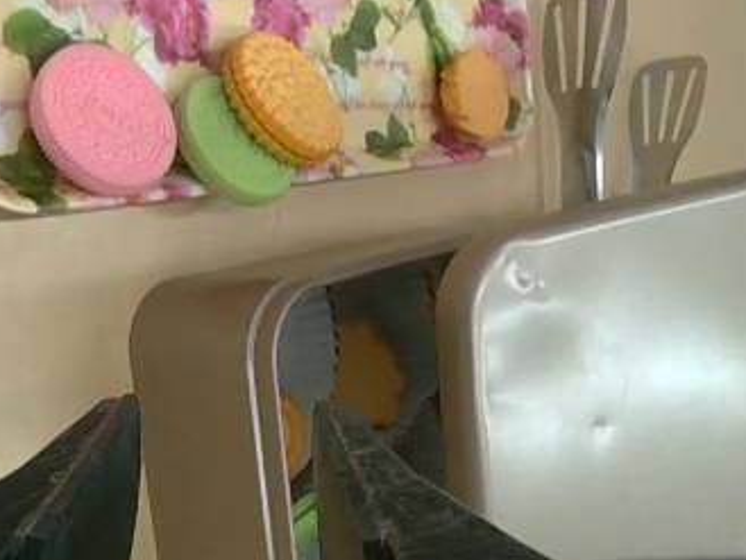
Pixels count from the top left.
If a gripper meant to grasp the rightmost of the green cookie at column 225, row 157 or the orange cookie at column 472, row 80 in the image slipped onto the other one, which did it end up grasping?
The green cookie.
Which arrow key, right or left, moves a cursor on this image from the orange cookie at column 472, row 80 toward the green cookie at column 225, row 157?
Left.
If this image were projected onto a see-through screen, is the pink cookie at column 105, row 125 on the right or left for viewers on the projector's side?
Left.
